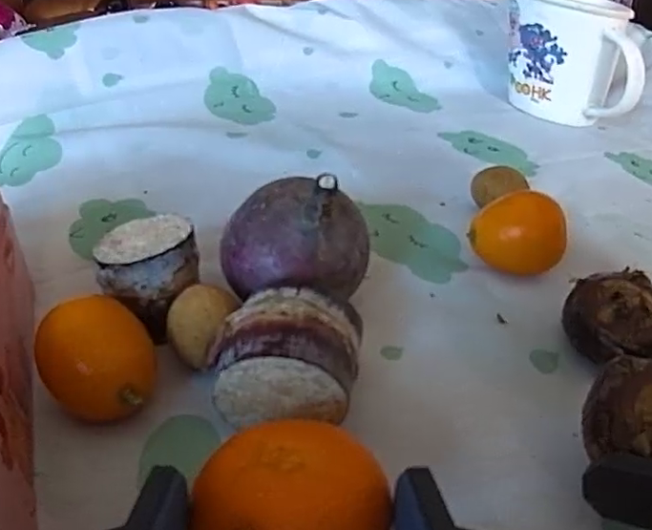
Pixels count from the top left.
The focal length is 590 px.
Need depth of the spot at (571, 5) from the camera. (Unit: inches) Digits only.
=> 13.5
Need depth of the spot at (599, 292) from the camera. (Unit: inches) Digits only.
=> 7.5
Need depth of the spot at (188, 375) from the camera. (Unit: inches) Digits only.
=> 7.1
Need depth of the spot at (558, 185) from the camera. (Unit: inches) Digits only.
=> 12.0
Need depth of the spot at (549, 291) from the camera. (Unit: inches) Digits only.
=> 8.8
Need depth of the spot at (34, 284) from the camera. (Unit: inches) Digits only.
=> 8.6
